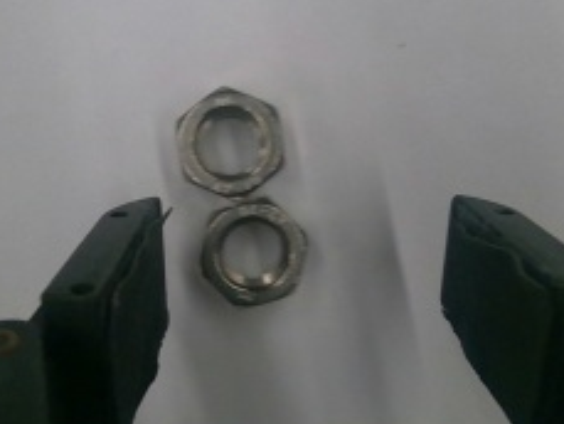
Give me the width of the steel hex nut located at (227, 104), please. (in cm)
2.2 centimeters

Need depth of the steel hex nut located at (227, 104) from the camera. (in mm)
Maybe 111 millimeters.

